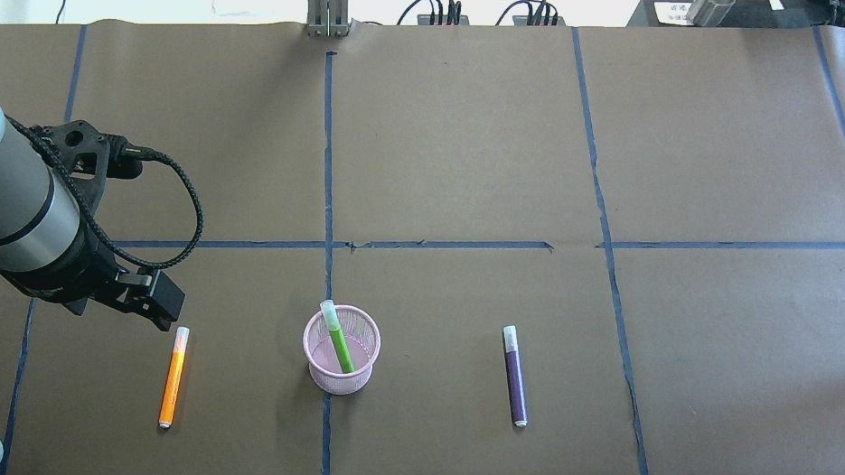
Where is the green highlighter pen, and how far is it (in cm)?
(328, 310), 75.2 cm
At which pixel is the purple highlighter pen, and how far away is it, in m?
(516, 382), 0.818 m
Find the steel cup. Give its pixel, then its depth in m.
(706, 11), 1.072 m
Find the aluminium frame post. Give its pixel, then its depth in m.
(327, 15), 0.992 m
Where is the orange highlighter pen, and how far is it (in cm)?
(181, 339), 84.1 cm
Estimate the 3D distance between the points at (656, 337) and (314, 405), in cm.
47.1
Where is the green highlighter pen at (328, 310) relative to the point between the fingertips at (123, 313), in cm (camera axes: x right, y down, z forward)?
20.0, -0.6, 12.7
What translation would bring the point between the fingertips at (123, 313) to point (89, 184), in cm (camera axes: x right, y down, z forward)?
2.6, -9.6, -14.7
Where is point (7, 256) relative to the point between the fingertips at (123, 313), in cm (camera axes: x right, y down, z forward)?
-1.0, -3.7, -19.7
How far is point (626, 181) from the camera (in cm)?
93.6
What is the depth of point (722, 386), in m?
0.827
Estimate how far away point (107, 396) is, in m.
0.818
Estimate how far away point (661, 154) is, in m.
0.958
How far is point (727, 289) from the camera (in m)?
0.883
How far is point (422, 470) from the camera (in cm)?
78.9
